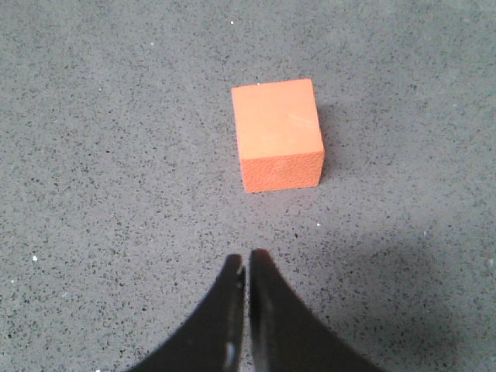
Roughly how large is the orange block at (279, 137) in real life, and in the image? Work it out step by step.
True size: about 8.2 cm
Endpoints: (273, 83), (285, 188)
Apparent size = sqrt((285 - 273)^2 + (188 - 83)^2) = 106 px
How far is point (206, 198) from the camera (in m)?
0.310
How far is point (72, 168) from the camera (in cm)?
33.1
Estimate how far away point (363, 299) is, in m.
0.268
